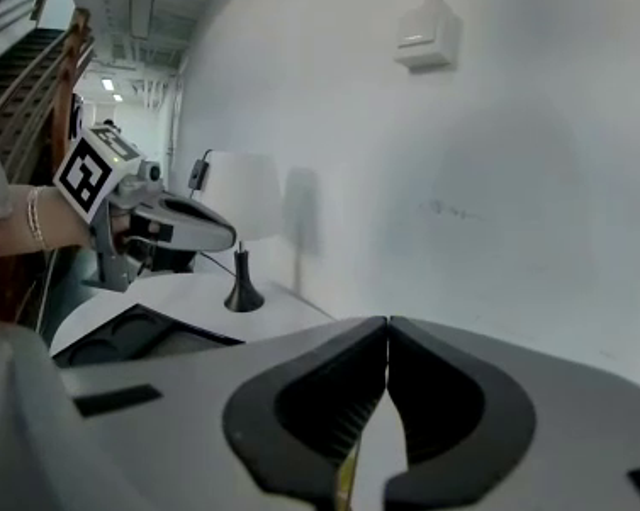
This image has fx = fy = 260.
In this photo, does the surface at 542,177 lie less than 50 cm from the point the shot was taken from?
yes
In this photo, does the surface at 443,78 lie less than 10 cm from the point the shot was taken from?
no
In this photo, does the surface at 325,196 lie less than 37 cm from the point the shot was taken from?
no
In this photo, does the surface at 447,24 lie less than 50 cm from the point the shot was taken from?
yes
